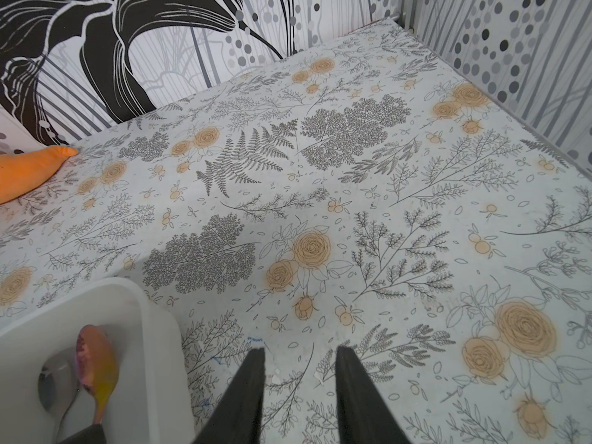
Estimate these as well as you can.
### up or down, end-effector frame, gripper line to the silver spoon, how far
I need it in mm. Use signs: + is up.
-133

### In this wrist-cam shot, is the white storage box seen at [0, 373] on the left or the right side of the fingers?
left

### Depth of the silver spoon from the viewer? I need it in mm.
220

### How far is the white storage box beyond where the jaws currently end, along the gripper axis? I need it in mm.
67

### Side offset from my fingertips to the silver spoon? I need it in mm. Count right as positive.
-209

